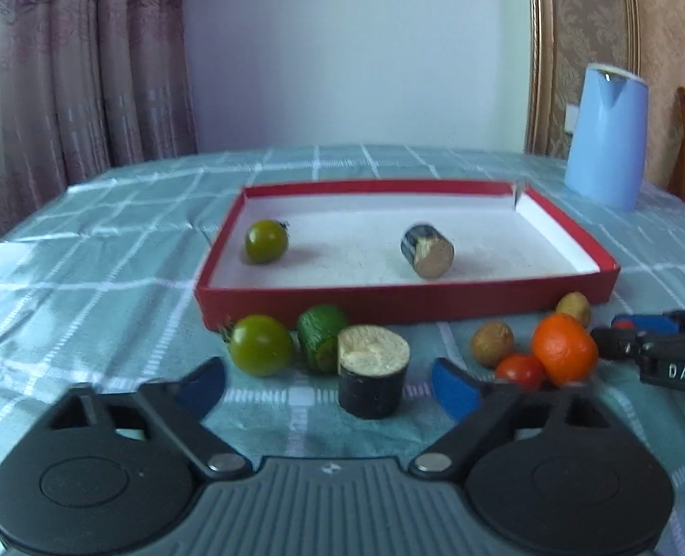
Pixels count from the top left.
Which is farther away in this picture, pixel <590, 500> or pixel <92, 322>? Answer: pixel <92, 322>
Guess how far pixel <485, 126> is from the lens. Answer in millimeters. Number only. Answer: 1034
Between pixel <269, 64> and pixel <99, 231>, which is at greater depth? Answer: pixel <269, 64>
Is pixel <573, 444> more in the foreground than pixel <458, 101>? Reply YES or NO. Answer: YES
how far apart pixel <485, 126> and pixel <269, 64>
Answer in millimeters. Number only. Answer: 780
